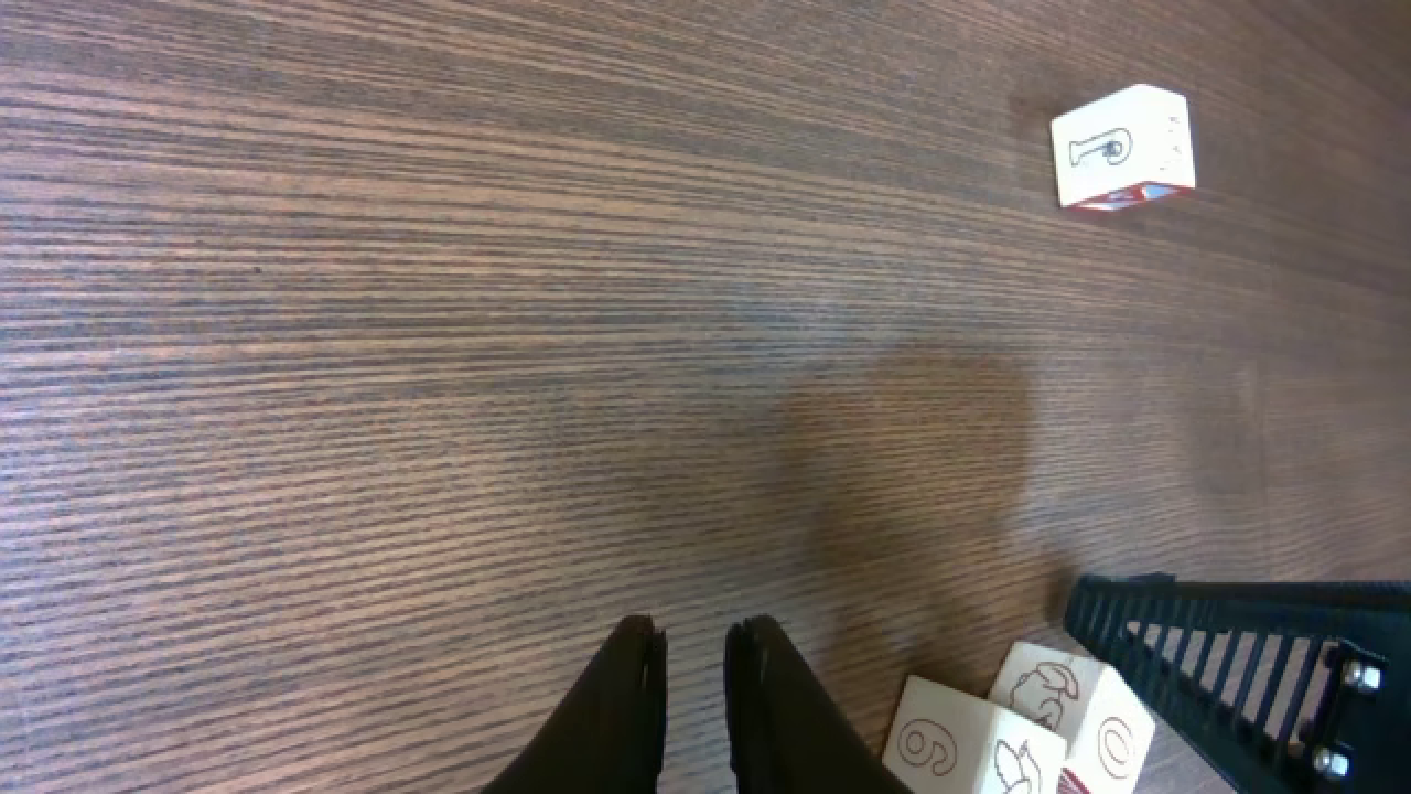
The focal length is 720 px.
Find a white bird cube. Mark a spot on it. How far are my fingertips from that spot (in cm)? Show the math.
Where the fingertips would meet: pixel (699, 651), depth: about 9.5 cm
White bird cube: pixel (1125, 157), depth: about 21.9 cm
Forward = object depth - fingertip depth = 21.9 - 9.5 = 12.4 cm
Right of the fingertips: about 13.0 cm
Down from the fingertips: about -10.8 cm
Distance = sqrt(forward^2 + right^2 + down^2) = sqrt(12.4^2 + 13.0^2 + (-10.8)^2) = 21.0 cm
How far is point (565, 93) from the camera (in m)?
0.152
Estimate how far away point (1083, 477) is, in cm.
23.7
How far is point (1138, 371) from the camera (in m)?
0.259
